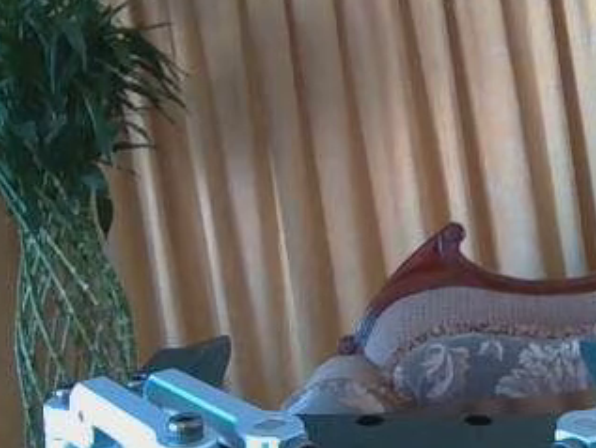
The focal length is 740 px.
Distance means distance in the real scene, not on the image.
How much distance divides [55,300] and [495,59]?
1514mm

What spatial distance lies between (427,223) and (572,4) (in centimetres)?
85.5

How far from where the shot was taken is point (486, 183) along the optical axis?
241.8cm

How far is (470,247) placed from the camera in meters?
2.436

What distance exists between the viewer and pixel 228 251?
103.36 inches

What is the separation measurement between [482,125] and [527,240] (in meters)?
0.407

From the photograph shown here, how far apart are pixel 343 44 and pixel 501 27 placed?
0.530m

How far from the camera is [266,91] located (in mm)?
2552

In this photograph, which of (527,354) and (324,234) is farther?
(324,234)

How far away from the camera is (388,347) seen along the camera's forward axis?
1.858 meters

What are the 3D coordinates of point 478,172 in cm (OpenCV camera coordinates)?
(60.3, -17.2, 242.3)

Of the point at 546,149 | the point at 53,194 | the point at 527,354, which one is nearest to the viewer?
the point at 527,354

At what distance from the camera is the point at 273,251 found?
102.65 inches

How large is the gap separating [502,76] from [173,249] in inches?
50.28

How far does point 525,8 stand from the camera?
2.327 meters

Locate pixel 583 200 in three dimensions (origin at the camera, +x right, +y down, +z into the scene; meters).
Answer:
(0.936, -0.075, 2.346)

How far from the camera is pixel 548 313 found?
1787 millimetres

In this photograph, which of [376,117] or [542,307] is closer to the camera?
[542,307]

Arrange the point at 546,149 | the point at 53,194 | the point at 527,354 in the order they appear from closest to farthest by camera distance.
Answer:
the point at 527,354, the point at 53,194, the point at 546,149

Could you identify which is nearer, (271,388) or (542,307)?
(542,307)

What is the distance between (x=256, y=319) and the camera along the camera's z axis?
8.646 ft

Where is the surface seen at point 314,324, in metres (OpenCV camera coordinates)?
(0.064, 0.348, 2.605)

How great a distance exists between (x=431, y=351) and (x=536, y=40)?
3.915 ft
